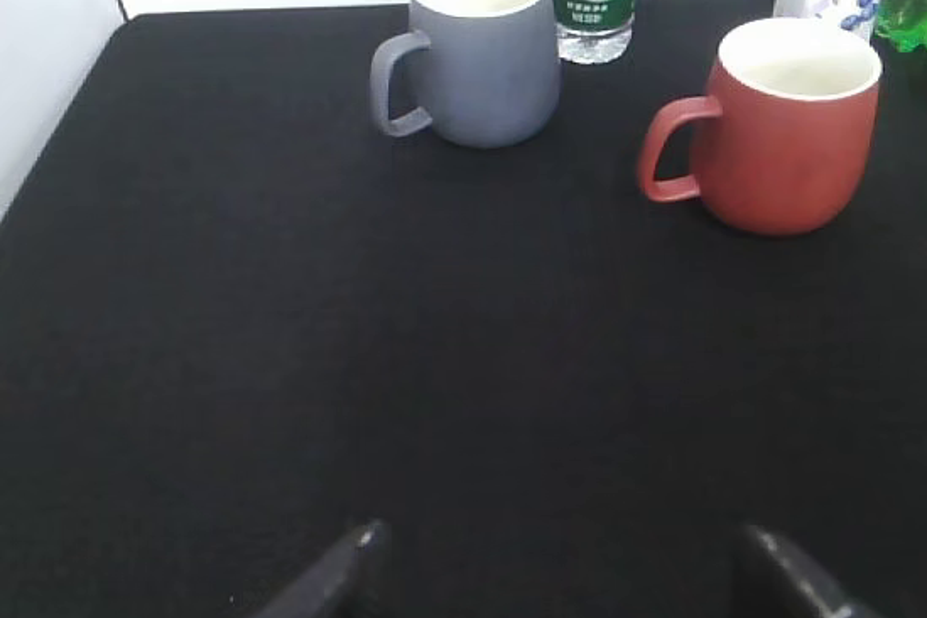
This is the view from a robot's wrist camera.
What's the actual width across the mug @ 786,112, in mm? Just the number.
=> 90
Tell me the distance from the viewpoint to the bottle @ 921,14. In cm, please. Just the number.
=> 56.3
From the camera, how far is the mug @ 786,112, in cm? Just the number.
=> 39.0
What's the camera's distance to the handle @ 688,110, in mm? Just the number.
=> 415
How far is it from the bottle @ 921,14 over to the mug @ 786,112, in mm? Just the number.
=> 252
